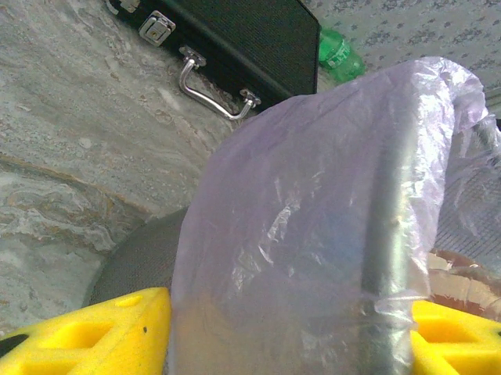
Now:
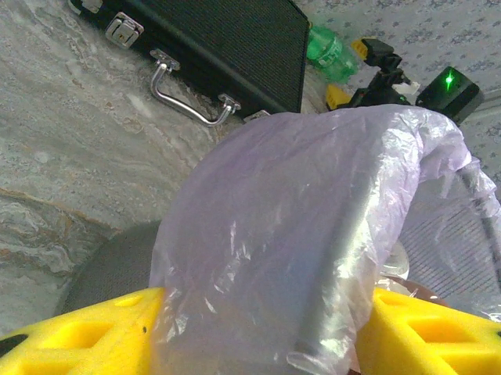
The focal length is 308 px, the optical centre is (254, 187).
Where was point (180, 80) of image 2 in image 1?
[204, 77]
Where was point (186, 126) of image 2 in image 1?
[211, 120]
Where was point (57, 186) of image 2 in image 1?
[99, 170]
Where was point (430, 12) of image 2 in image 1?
[432, 13]
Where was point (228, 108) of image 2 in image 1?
[250, 102]
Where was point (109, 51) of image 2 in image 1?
[141, 49]
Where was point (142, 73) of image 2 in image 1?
[170, 69]
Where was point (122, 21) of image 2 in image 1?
[156, 19]
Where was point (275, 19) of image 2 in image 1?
[290, 21]
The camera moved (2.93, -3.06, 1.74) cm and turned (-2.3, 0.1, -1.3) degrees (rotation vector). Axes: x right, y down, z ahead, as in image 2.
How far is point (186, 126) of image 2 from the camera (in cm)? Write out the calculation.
Match in image 1: (211, 120)
Lens distortion: small
Corrected for the turn = (211, 120) rotated by (2.3, -0.1, 1.3) degrees = (212, 106)
Disparity in x = 212 - 186 = 26 px
Pixels from centre = 212 - 254 = -42 px
Depth = (focal length · move right - pixels from centre · move ahead) / disparity = (308 · 2.93 - (-42) · 1.74) / 26 = (902.44 - (-73.08)) / 26 = 975.52 / 26 = 37.5 cm
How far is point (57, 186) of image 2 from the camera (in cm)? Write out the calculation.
Match in image 1: (99, 170)
Lens distortion: small
Corrected for the turn = (99, 170) rotated by (2.3, -0.1, 1.3) degrees = (98, 154)
Disparity in x = 98 - 57 = 41 px
Pixels from centre = 98 - 254 = -156 px
Depth = (focal length · move right - pixels from centre · move ahead) / disparity = (308 · 2.93 - (-156) · 1.74) / 41 = (902.44 - (-271.44)) / 41 = 1173.88 / 41 = 28.6 cm
